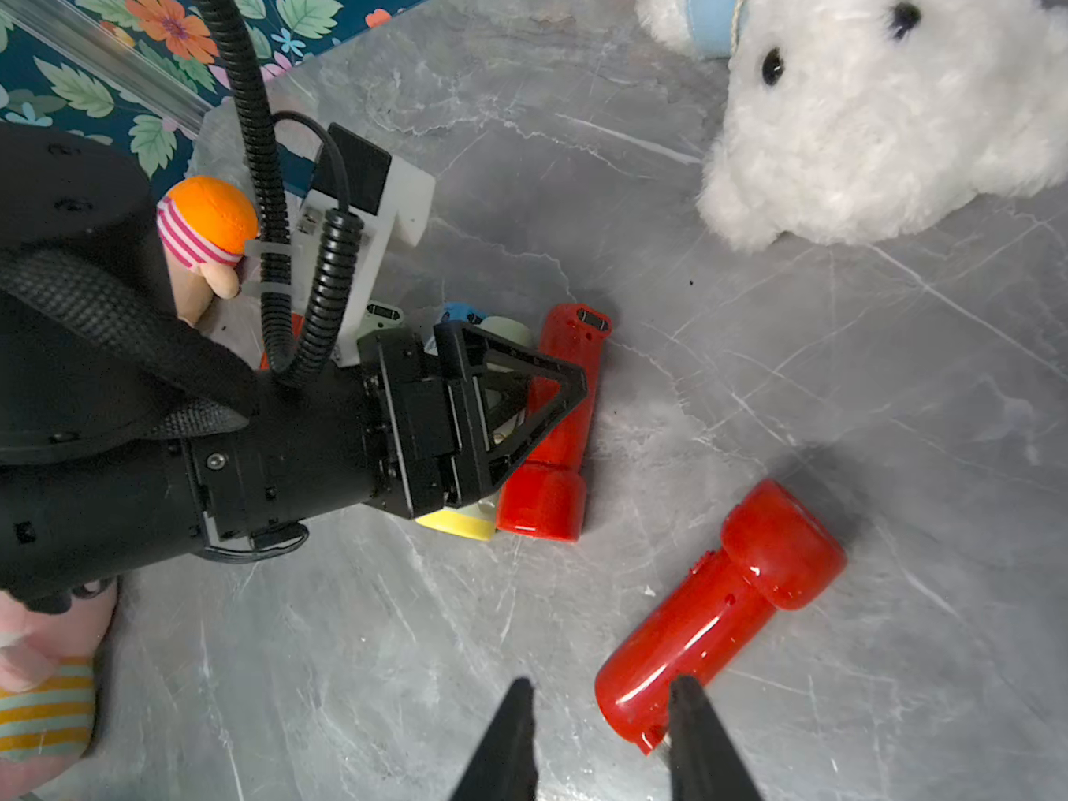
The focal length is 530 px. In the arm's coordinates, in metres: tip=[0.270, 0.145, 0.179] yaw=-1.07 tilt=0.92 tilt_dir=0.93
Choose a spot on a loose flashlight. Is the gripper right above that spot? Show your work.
Loose flashlight: at (708, 624)
Where the gripper would land: (773, 649)
Offset right in the picture ≈ -0.017 m
Offset up in the picture ≈ 0.010 m
Picture right, in the arm's axes = (cos(yaw), sin(yaw)) = (cos(-1.07), sin(-1.07)) = (0.480, -0.877)
Picture up, in the arm's axes = (-sin(yaw), cos(yaw)) = (0.877, 0.480)
Move = offset right × picture right + offset up × picture up = -0.017 × (0.480, -0.877) + 0.010 × (0.877, 0.480) = (0.001, 0.020) m
Goal = tip + move = (0.270, 0.145) + (0.001, 0.020) = (0.271, 0.165) m
Length of the move = √(0.001² + 0.020²) = 0.02002 m
Lined up (within 0.02 m)? 0.02002 ≥ 0.02, so no
